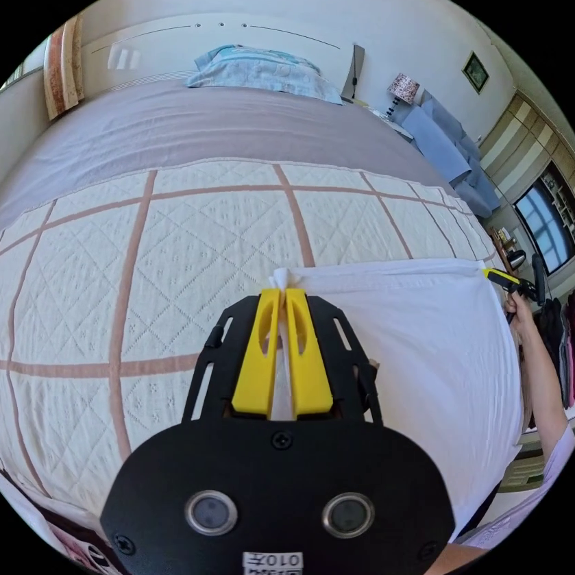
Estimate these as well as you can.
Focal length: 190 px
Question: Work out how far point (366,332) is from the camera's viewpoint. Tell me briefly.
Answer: Looks like 19.8 cm.

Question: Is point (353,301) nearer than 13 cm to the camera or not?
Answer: No.

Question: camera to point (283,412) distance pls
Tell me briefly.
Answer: Estimated at 14.0 cm.

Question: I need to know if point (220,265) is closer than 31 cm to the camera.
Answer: Yes.

